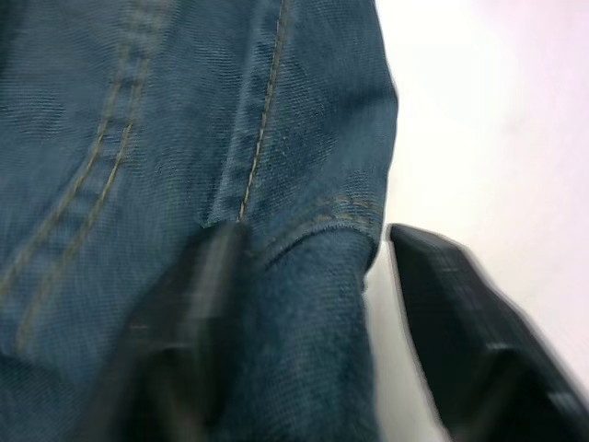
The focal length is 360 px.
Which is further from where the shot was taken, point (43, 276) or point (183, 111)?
point (183, 111)

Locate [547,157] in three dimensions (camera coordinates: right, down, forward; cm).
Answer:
(12.3, -3.1, 17.4)

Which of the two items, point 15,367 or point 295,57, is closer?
point 15,367

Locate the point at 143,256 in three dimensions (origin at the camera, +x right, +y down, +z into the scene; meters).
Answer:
(-0.036, 0.009, 0.086)

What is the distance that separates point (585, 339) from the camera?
0.150m

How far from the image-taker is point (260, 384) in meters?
0.070

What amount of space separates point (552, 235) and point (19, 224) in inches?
7.89

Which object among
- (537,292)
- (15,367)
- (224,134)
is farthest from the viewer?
(537,292)

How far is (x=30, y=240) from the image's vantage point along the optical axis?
0.086 metres

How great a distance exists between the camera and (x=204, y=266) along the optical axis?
0.222 ft

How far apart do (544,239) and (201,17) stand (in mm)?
169

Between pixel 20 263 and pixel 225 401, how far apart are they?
58mm

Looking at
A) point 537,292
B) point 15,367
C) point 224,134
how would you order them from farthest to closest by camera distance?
point 537,292 → point 224,134 → point 15,367

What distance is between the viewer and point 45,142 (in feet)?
0.323

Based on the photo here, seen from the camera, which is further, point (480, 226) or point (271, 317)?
point (480, 226)

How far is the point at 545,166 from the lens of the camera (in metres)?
0.173

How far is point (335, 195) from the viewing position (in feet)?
0.350

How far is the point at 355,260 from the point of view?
9.2 cm

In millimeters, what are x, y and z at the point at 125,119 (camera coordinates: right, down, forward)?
(-49, -29, 103)

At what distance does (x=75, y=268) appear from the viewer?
8.3 centimetres

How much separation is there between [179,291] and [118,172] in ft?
0.166

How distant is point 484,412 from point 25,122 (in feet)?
0.418
